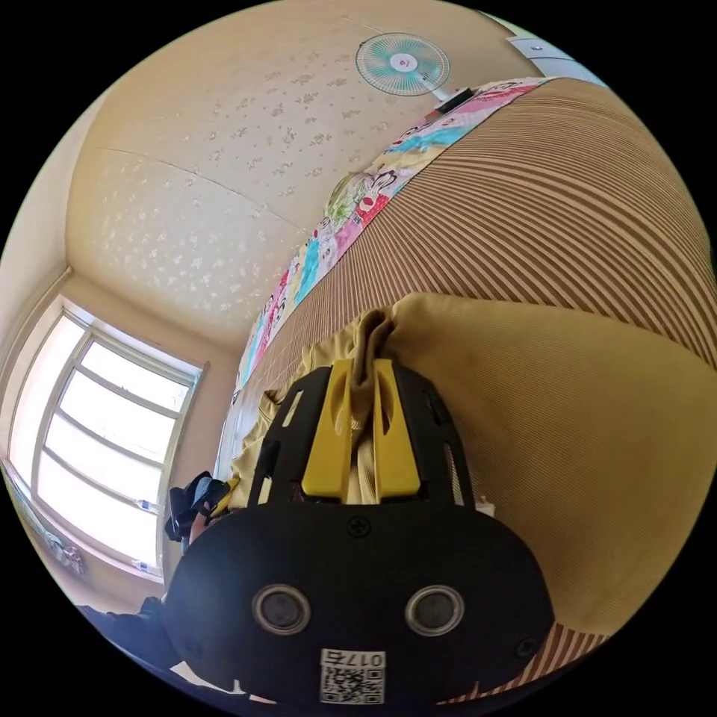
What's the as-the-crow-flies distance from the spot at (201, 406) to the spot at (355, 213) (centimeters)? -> 188 cm
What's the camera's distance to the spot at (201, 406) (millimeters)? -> 1543 mm
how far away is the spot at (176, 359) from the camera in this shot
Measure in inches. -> 61 in
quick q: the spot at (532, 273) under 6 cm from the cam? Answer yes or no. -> no
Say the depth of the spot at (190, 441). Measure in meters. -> 1.35 m
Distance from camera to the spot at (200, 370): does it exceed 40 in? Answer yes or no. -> yes
